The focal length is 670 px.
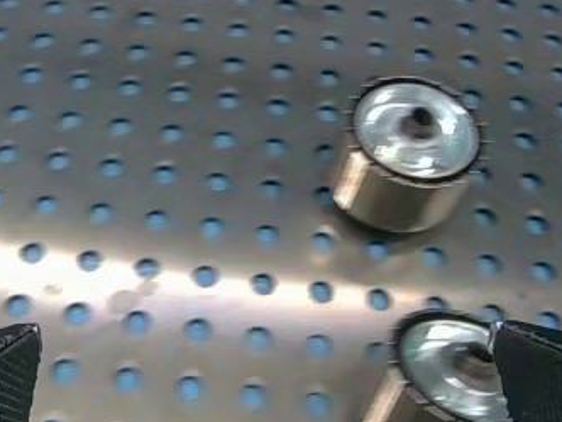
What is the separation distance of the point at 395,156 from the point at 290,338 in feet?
0.209

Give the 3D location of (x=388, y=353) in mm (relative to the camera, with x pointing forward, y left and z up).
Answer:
(205, -32, -43)

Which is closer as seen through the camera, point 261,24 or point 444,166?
point 444,166

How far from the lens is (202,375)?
189 mm

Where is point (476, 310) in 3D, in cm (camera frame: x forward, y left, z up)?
(21.8, -6.1, -3.2)

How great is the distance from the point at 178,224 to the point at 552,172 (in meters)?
0.138

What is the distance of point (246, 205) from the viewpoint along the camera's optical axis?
224 mm

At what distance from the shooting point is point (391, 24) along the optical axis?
11.25 inches

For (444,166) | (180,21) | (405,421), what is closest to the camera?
(405,421)

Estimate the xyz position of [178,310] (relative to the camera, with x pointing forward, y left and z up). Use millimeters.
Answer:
(199, 31, -30)

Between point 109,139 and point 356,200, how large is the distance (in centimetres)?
8.7

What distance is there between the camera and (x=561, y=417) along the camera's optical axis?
0.090m

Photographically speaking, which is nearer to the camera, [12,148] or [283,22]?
[12,148]

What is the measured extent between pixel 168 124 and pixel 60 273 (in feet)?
0.228

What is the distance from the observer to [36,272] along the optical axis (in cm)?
19.8

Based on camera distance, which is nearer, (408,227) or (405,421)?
(405,421)

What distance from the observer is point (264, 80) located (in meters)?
0.257

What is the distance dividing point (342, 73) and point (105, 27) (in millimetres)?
93

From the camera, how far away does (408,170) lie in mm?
210

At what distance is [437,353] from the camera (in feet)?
0.572

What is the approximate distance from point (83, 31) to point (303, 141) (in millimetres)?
96

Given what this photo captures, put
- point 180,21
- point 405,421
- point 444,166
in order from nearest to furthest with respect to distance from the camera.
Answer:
1. point 405,421
2. point 444,166
3. point 180,21

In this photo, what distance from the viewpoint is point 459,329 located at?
182 millimetres
